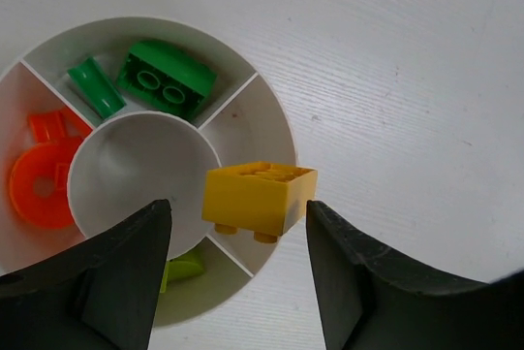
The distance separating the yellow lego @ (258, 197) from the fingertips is 18 mm.
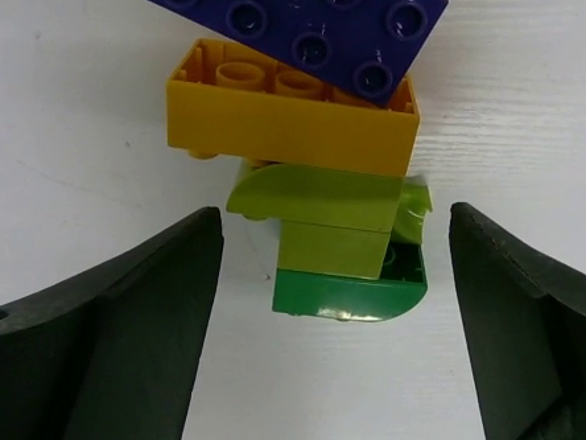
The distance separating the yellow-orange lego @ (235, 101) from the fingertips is 45 mm.
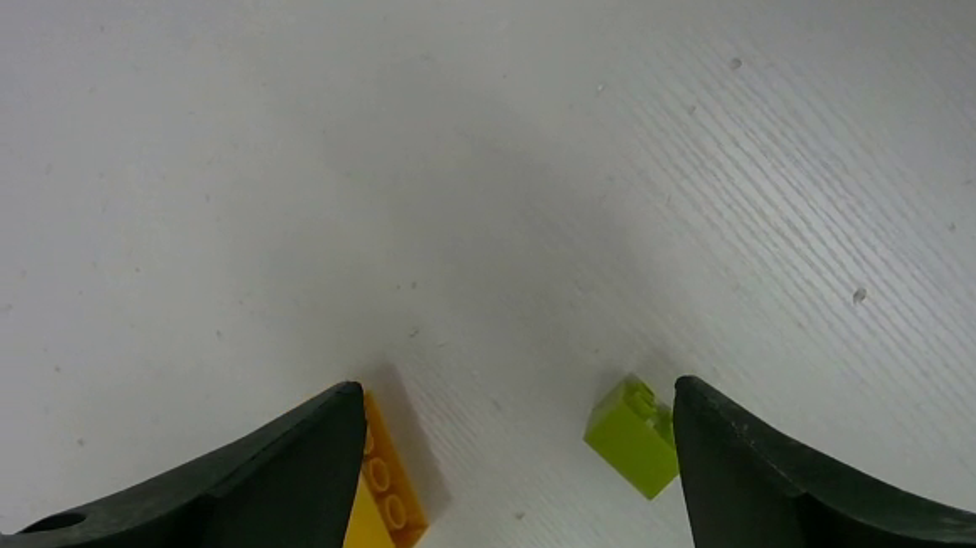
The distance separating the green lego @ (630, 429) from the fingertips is 85 mm.
